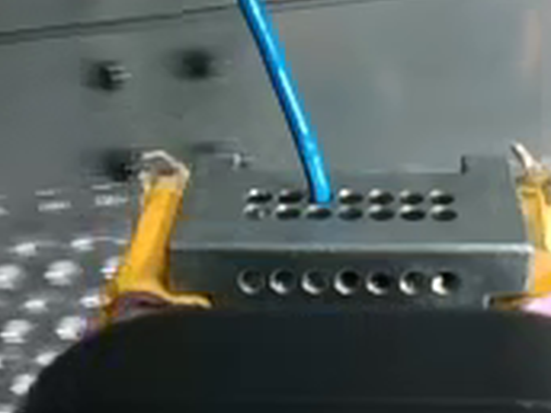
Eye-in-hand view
What's the camera's distance to pixel (485, 68)?
1) 15.6 centimetres
2) 28.4 centimetres
3) 8.6 centimetres
2
Check whether the distance from the camera to pixel (209, 280) is below 19 centimetres.
1) Yes
2) No
1
what's the real distance pixel (209, 280) to pixel (43, 155)
1) 45.3 centimetres
2) 21.6 centimetres
2
Let me know the depth of the grey metal connector at (344, 241).
1) 11.8 centimetres
2) 1.4 centimetres
3) 5.8 centimetres
4) 2.8 centimetres
1
Give me the range from the camera to pixel (91, 36).
1) 53.9 centimetres
2) 30.8 centimetres
2
